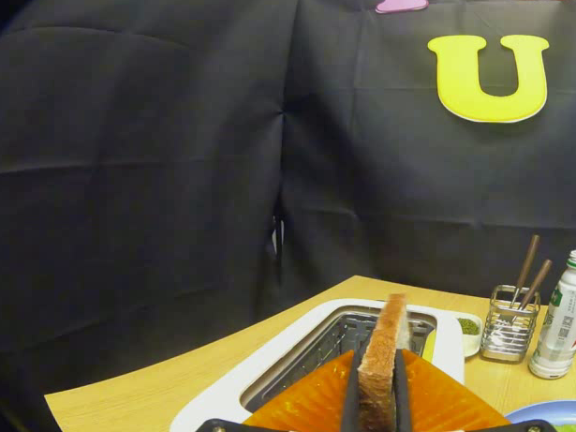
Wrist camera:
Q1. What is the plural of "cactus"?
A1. Cacti or cactuses

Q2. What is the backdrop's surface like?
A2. The dark fabric has visible creases and fold lines.

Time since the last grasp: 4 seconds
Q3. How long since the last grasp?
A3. 4 seconds

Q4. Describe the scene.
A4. An orange gripper holds a piece of bread upright above a white-rimmed container on a light wooden table. To the right are a small white dish with something green in it, a metal wire holder with brown sticks, a white and green bottle, and the edge of a blue plate. Dark fabric hangs behind the table, with a yellow letter on it.

Q5. What is the distance between the camera and the surface at (161, 230) in cm? Roughly is fine.
A5. 77 cm

